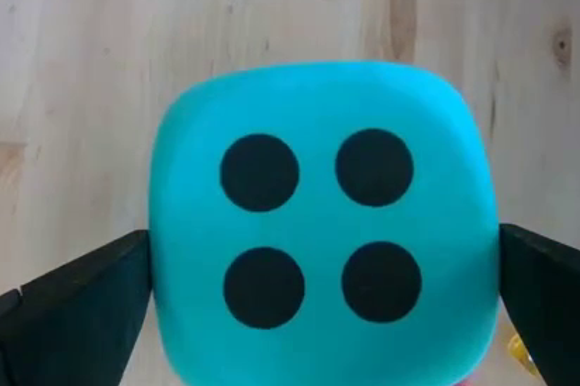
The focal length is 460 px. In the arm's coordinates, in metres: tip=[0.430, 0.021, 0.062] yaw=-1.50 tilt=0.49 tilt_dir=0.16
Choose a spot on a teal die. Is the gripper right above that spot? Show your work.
Teal die: at (324, 237)
Spot straight below the gripper: (335, 252)
Offset right in the picture ≈ -0.003 m
Offset up in the picture ≈ 0.003 m
Picture right, in the arm's axes = (cos(yaw), sin(yaw)) = (cos(-1.50), sin(-1.50)) = (0.071, -0.997)
Picture up, in the arm's axes = (-sin(yaw), cos(yaw)) = (0.997, 0.071)
Move = offset right * picture right + offset up * picture up = -0.003 * (0.071, -0.997) + 0.003 * (0.997, 0.071) = (0.003, 0.003) m
New position = tip + move = (0.430, 0.021) + (0.003, 0.003) = (0.433, 0.024) m
Length of the move = sqrt(0.003^2 + 0.003^2) = 0.004 m
Lined up (within 0.02 m)? 0.004 < 0.02, so yes
